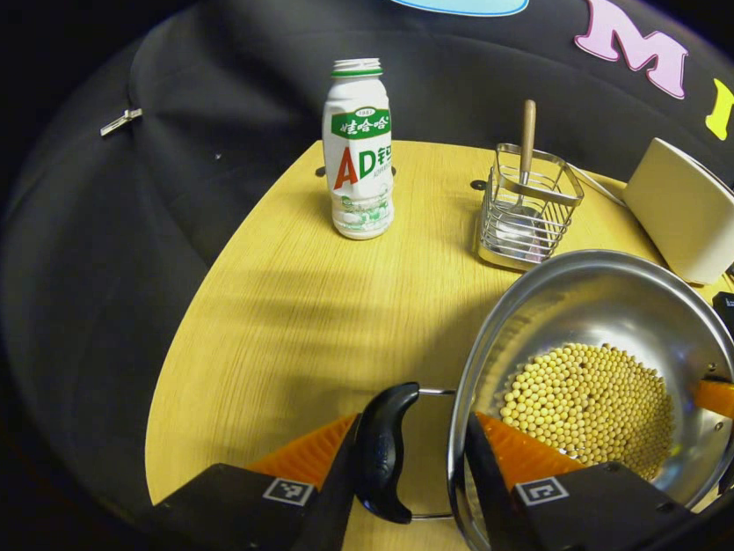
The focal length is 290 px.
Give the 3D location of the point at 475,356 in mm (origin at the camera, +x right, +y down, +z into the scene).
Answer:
(48, 41, 114)

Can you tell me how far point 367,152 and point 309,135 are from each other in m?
0.407

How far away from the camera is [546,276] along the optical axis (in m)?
0.146

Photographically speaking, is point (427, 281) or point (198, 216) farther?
point (198, 216)

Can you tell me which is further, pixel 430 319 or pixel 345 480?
pixel 430 319

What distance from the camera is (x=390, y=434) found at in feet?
0.348

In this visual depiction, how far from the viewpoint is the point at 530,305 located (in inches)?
6.11

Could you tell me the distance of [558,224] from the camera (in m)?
0.195

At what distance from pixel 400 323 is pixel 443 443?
0.105 metres

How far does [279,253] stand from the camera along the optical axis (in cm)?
27.4

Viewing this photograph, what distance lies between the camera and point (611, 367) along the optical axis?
0.150m

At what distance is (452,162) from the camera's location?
16.24 inches

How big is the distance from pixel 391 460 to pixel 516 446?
5.4cm

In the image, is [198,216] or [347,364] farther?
[198,216]

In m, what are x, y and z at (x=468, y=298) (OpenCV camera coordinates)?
(0.085, 0.022, 0.223)

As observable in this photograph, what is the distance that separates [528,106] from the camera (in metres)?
0.207

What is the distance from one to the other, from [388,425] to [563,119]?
0.682 metres
